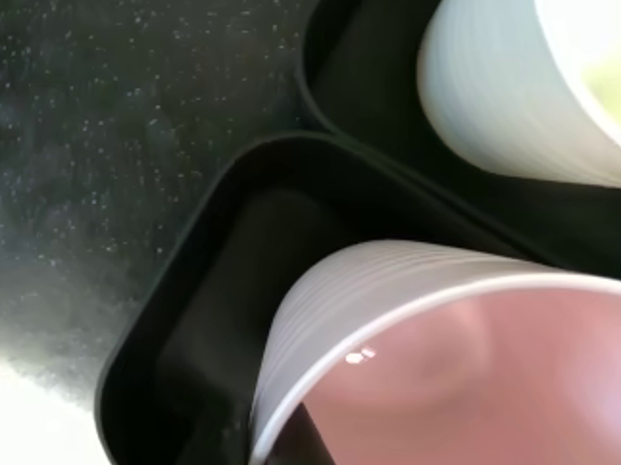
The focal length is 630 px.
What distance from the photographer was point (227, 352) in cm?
17.7

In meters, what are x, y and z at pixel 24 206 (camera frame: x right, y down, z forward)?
(-0.079, -0.007, 0.163)

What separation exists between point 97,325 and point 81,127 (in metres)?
0.06

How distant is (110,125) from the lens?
17.4 centimetres

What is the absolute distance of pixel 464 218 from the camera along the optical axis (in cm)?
16.5

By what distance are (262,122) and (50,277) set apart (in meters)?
0.07

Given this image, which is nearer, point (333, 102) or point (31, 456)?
point (31, 456)

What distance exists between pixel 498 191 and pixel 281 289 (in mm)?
70

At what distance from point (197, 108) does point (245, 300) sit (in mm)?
58

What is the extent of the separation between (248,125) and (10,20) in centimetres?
7.6

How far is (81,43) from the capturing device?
17.4 centimetres

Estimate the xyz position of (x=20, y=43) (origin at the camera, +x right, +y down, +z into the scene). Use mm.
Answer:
(-84, -55, 170)

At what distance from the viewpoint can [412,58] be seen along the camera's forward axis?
0.628 ft

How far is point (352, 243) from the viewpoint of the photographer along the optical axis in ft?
0.61

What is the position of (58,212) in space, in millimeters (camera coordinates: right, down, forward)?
(-70, -6, 165)

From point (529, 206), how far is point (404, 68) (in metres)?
0.06

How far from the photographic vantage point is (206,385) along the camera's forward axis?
17.6 centimetres

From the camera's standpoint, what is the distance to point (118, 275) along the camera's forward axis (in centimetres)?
16.8

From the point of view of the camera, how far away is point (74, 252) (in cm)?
16.6
